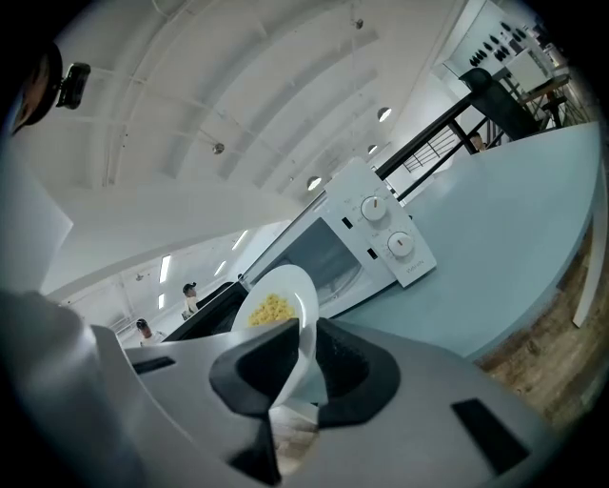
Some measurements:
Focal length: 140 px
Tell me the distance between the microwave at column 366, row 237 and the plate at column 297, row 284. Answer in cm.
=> 16.0 centimetres.
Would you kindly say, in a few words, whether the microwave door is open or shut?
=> It is shut
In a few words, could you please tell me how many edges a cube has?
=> Twelve edges
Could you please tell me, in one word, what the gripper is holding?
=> Plate
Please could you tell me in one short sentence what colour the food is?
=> The food is yellow.
